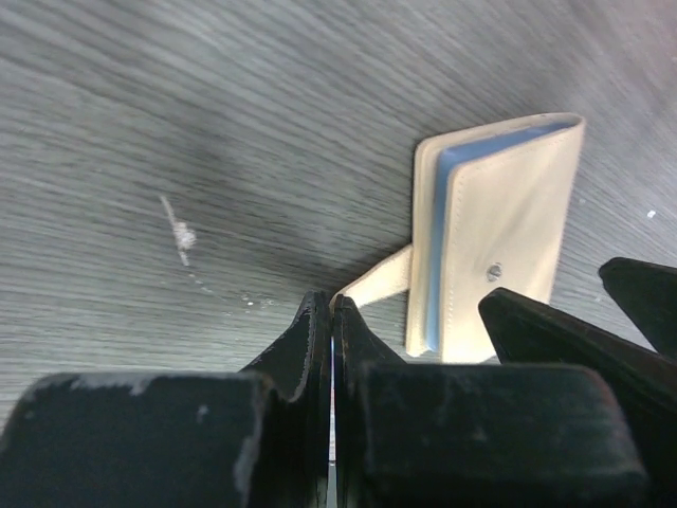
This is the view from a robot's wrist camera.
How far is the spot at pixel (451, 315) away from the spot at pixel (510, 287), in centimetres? 3.3 cm
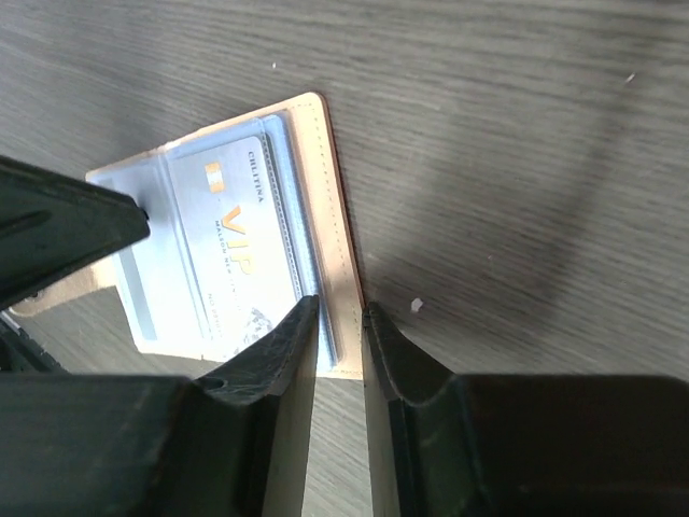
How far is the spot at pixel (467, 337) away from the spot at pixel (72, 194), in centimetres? 15.1 cm
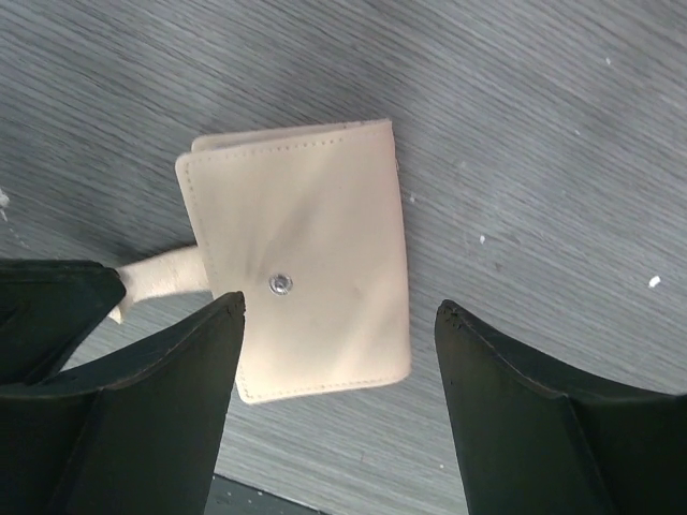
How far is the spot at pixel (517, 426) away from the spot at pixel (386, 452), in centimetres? 15.2 cm
